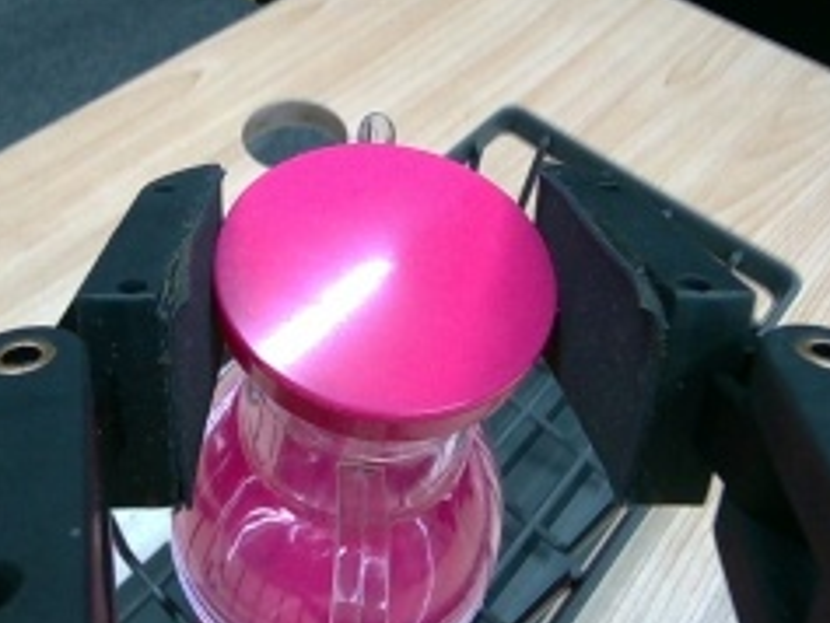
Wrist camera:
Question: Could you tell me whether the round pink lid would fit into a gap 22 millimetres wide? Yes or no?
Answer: No.

